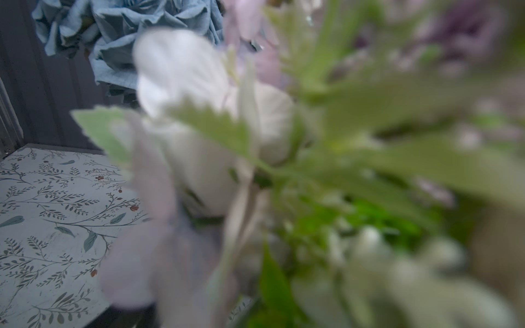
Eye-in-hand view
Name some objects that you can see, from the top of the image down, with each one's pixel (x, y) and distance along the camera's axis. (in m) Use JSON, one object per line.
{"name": "blue fabric flower", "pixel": [110, 29], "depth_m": 0.113}
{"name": "green leaf", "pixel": [89, 242], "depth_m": 0.322}

